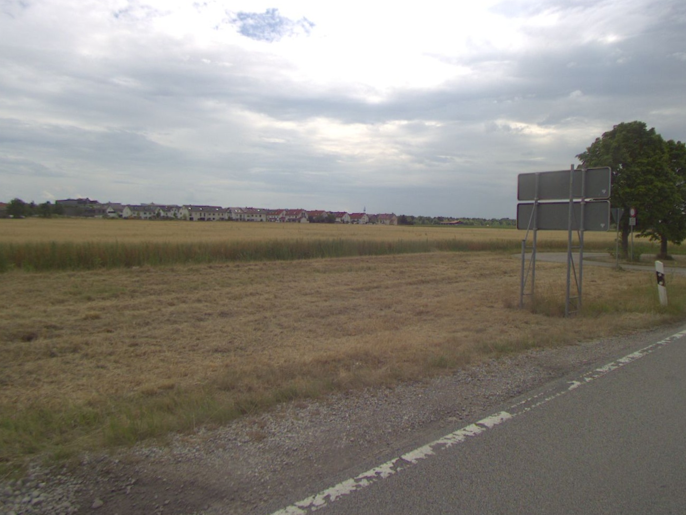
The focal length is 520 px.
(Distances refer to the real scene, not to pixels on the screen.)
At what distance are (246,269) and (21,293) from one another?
24.6 ft

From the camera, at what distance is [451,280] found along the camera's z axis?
16337mm

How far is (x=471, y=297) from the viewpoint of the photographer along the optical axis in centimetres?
1252

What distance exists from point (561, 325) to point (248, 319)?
209 inches

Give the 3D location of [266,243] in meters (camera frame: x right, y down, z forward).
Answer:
(-3.45, -0.61, 23.67)

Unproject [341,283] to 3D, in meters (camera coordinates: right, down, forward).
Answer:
(-0.03, 0.70, 14.49)

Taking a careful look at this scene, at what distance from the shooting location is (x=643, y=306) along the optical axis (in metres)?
10.2

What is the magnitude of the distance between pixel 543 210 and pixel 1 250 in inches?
610

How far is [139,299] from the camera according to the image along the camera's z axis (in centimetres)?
1097

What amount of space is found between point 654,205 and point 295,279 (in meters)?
25.9

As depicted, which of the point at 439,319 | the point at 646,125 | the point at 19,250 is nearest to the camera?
the point at 439,319

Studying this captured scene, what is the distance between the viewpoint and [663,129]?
3158 centimetres

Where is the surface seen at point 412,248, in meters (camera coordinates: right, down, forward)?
(4.19, -0.52, 31.67)

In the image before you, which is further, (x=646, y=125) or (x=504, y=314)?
(x=646, y=125)

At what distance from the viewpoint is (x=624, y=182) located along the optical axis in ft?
115

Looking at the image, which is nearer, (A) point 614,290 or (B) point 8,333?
(B) point 8,333

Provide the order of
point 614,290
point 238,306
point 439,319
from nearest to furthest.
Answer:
point 439,319, point 238,306, point 614,290

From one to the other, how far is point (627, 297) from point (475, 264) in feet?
32.6

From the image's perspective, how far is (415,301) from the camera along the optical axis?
11.9 meters

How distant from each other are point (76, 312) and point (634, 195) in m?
32.5

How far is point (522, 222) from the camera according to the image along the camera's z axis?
1186cm

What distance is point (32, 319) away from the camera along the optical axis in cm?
850

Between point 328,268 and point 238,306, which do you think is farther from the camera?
point 328,268
